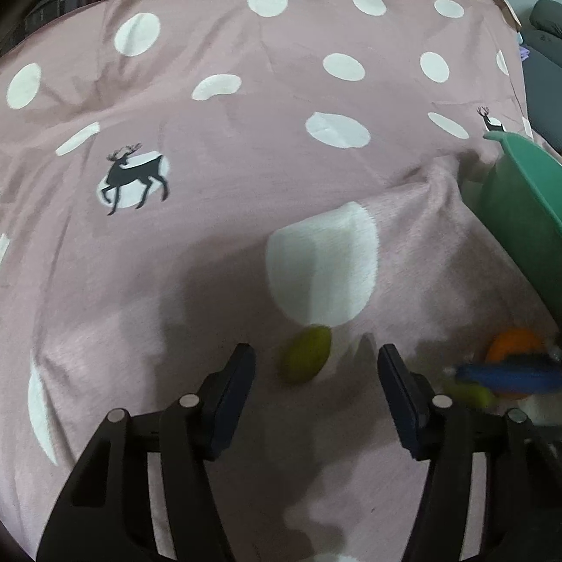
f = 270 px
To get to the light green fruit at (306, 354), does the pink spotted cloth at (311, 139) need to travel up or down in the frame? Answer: down
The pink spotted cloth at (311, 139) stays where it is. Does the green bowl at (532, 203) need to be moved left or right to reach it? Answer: left
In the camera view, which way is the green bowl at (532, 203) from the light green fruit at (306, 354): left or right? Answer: right
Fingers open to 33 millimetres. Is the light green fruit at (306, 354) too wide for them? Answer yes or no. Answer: no
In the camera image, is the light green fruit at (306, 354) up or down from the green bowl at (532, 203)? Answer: down
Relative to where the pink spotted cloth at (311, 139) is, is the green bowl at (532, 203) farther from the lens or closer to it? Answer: closer
